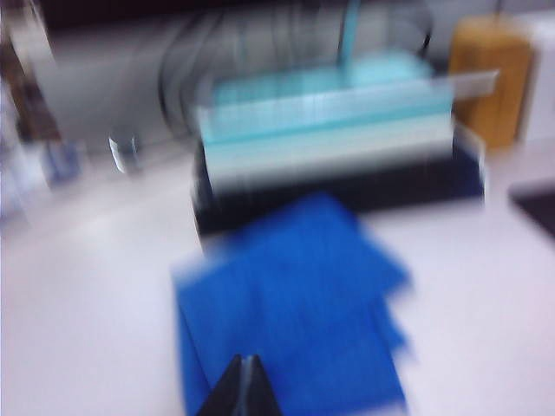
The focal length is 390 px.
Q: If I wanted my jaws lined up with the rag at pixel 291,302, how far would I slide sideways (cm)? Answer in JSON. Use signs: + is right.
A: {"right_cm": 1.3}
Q: How far in front of the tool tip does the rag at pixel 291,302 sit along the gripper's axis, ignoring sideways offset (cm)? Answer in JSON.
A: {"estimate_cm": 16.6}
